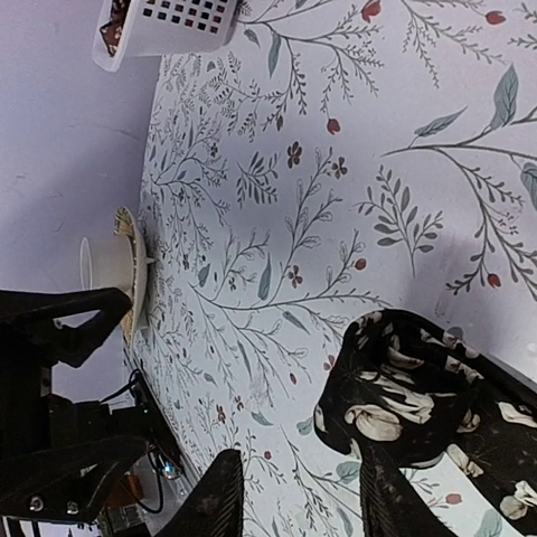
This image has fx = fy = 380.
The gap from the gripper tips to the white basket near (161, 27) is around 31.9 cm.
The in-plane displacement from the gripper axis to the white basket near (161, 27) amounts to 11.1 cm left and 15.4 cm up.
